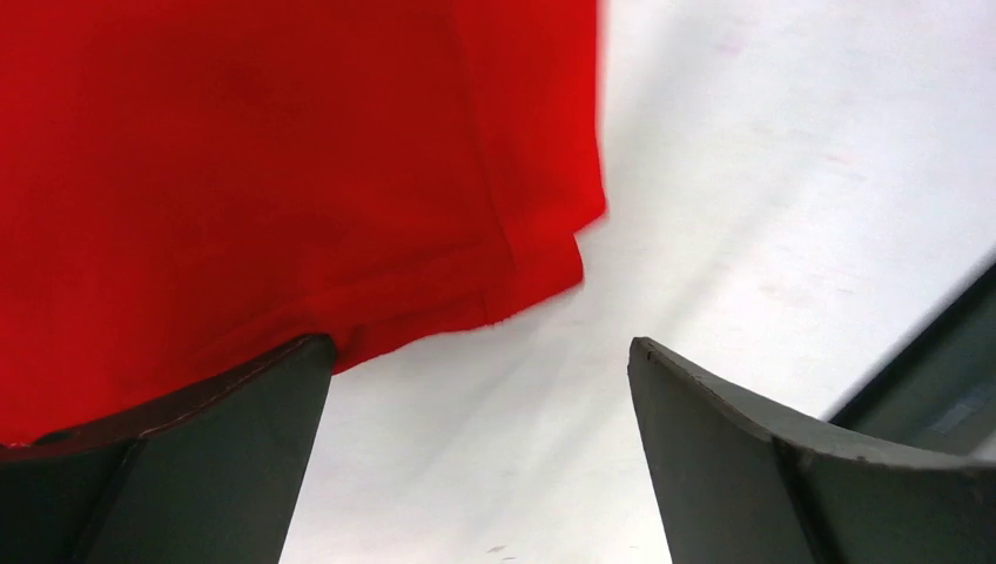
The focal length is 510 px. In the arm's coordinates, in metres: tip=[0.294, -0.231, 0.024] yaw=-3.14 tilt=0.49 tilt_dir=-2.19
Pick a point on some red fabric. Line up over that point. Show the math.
Red fabric: at (295, 167)
Going straight down, the gripper lands at: (468, 326)
Error right in the image ≈ -0.042 m
Error up in the image ≈ 0.053 m
Image right, in the arm's axes = (cos(yaw), sin(yaw)) = (cos(-3.14), sin(-3.14)) = (-1.000, -0.002)
Image up, in the arm's axes = (-sin(yaw), cos(yaw)) = (0.002, -1.000)
Move = error right × image right + error up × image up = -0.042 × (-1.000, -0.002) + 0.053 × (0.002, -1.000) = (0.042, -0.053) m
Goal = tip + move = (0.294, -0.231) + (0.042, -0.053) = (0.336, -0.284) m
Length of the move = √(0.042² + (-0.053)²) = 0.068 m
Lined up to begin with (within 0.02 m)? 0.068 ≥ 0.02, so no
